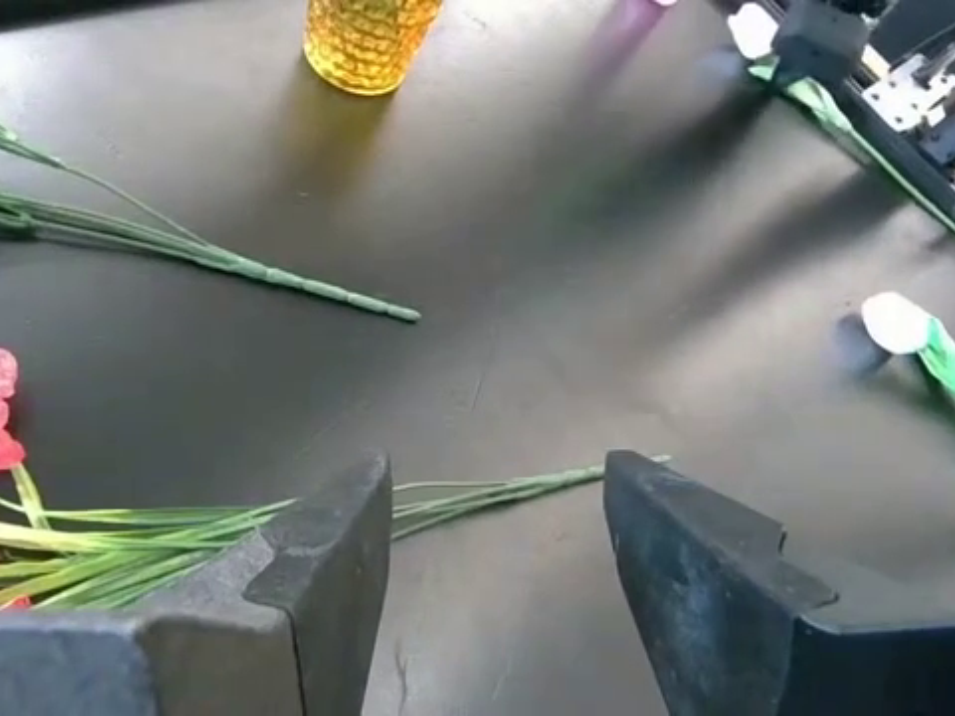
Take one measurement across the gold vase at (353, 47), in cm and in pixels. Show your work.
Real span ≈ 6.4 cm
Edges: (305, 47), (418, 47)
Apparent span = 418 − 305 = 113 px
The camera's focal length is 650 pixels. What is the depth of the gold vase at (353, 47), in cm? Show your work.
Distance from the camera = focal length × real span / apparent span = 650 × 6.4 / 113 = 36.8 cm
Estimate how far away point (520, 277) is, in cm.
35.6
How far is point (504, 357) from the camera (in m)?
0.327
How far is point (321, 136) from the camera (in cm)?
35.0
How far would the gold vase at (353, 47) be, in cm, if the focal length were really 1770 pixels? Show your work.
Distance from the camera = focal length × real span / apparent span = 1770 × 6.4 / 113 = 100.2 cm
